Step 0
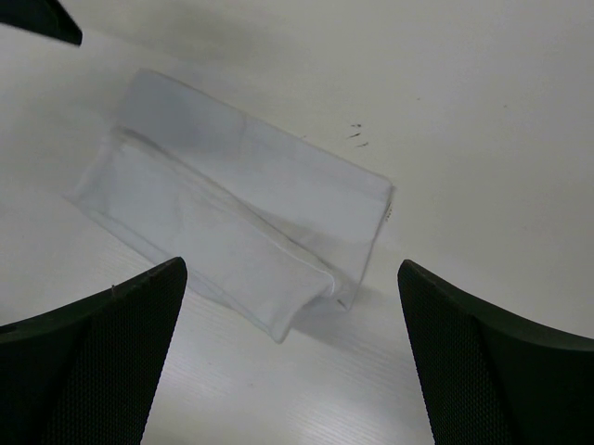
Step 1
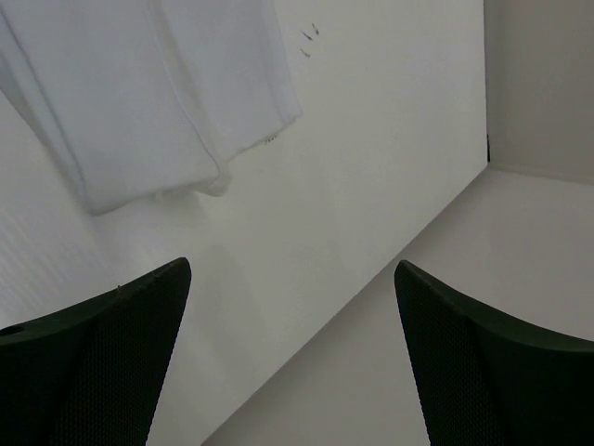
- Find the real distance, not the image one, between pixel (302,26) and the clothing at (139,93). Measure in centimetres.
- 15.1 centimeters
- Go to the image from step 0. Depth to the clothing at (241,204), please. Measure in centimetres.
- 38.0 centimeters
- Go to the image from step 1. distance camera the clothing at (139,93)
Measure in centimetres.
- 22.9 centimeters
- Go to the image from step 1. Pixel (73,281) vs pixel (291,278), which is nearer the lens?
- Pixel (73,281)
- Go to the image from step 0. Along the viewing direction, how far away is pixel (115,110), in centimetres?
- 40.6 centimeters
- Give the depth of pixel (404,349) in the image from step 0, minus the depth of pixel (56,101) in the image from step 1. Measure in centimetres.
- 15.0 centimeters
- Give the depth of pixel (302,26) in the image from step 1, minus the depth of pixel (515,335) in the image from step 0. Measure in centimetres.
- 23.1 centimeters
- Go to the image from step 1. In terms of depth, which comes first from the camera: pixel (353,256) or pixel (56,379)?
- Pixel (56,379)
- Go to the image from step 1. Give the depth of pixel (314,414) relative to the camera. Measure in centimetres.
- 37.0 centimeters
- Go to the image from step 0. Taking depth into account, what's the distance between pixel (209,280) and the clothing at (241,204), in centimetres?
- 8.4 centimeters
